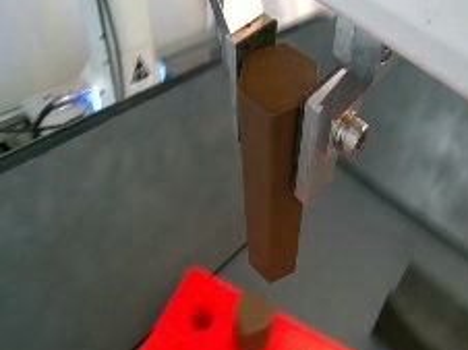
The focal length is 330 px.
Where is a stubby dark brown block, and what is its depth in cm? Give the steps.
Pixel: (255, 313)
Opposite edges: (237, 324), (269, 330)
Apparent span = √((269 − 237)² + (330 − 324)²) = 33 px
Real span ≈ 3.4 cm
Depth = focal length × real span ÷ apparent span = 330 × 3.4 ÷ 33 = 34.0 cm
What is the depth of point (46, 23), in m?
0.796
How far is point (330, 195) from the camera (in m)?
0.611
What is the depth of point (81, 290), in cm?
38.1
